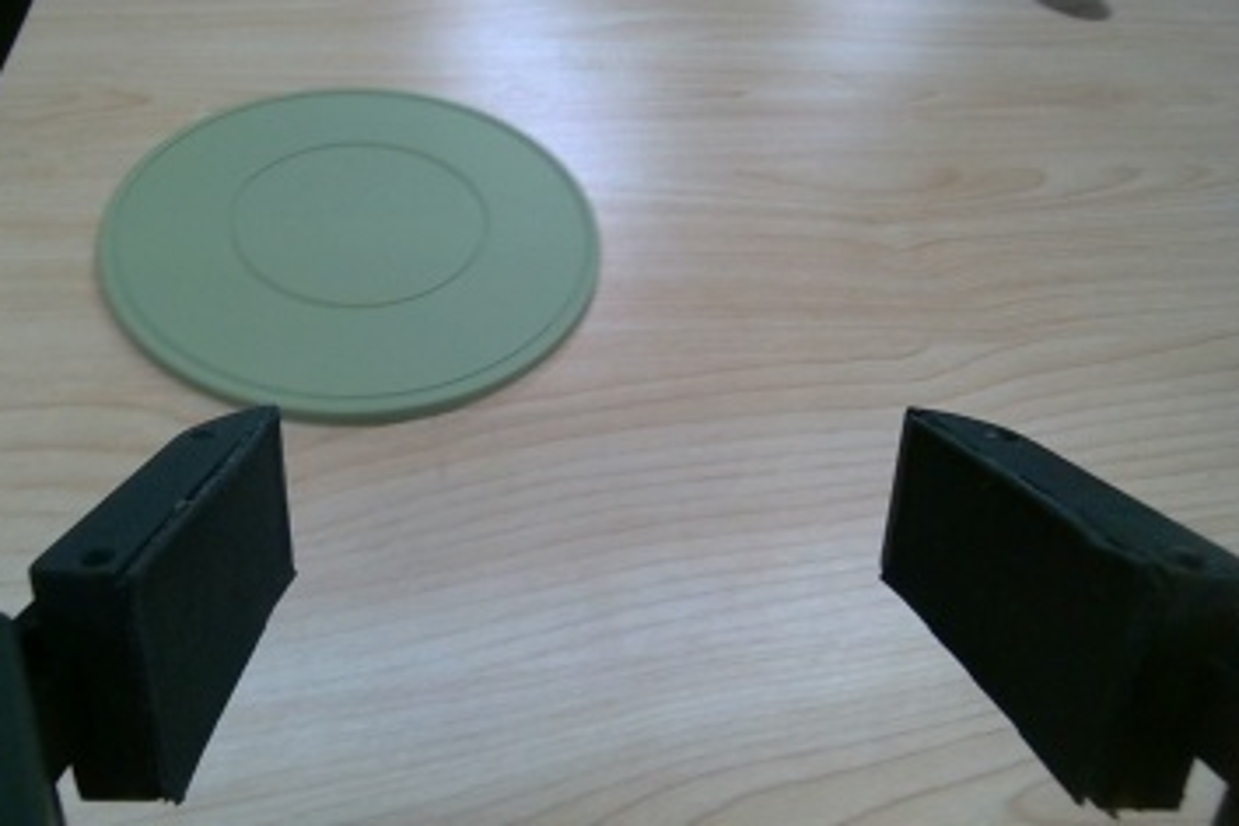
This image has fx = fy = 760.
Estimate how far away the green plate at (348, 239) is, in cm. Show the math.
True size ≈ 15.4 cm
Edge pixels: (99, 257), (596, 257)
Apparent size = 596 - 99 = 497 px
Distance from the camera = focal length × true size / apparent size = 760 × 15.4 / 497 = 23.5 cm
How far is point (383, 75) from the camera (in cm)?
31.3
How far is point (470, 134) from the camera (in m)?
0.287
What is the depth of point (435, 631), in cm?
17.4
